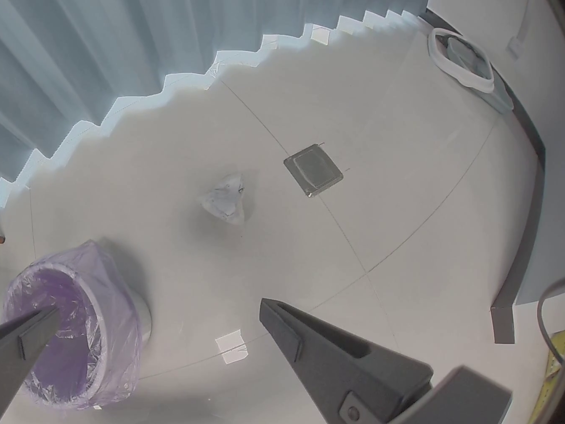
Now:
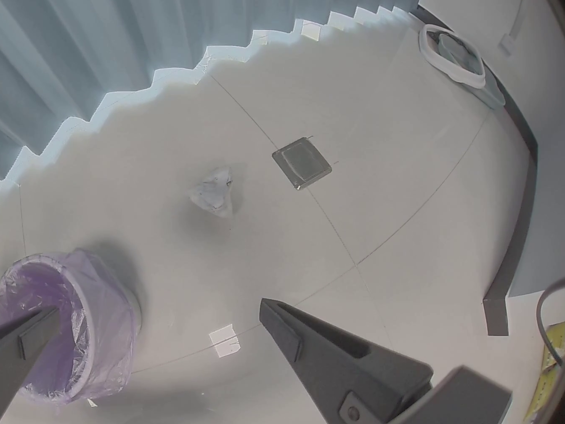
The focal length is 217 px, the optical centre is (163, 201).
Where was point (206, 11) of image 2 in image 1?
[217, 16]
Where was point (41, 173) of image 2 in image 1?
[51, 176]
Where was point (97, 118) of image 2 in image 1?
[108, 122]
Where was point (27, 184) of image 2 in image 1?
[37, 187]
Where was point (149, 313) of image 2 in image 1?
[159, 319]
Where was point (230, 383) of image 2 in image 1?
[238, 390]
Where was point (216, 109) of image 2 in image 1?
[227, 115]
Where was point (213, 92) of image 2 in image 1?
[224, 98]
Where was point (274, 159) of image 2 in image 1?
[286, 166]
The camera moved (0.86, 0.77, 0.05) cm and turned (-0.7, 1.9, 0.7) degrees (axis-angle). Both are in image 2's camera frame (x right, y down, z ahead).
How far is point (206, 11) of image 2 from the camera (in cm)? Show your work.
Same point in image 1: (217, 16)
Lens distortion: too large to triangulate
Depth by eye ≈ 54.6 cm
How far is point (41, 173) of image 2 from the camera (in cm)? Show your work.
Same point in image 1: (51, 176)
Lens distortion: too large to triangulate
Depth by eye ≈ 71.4 cm
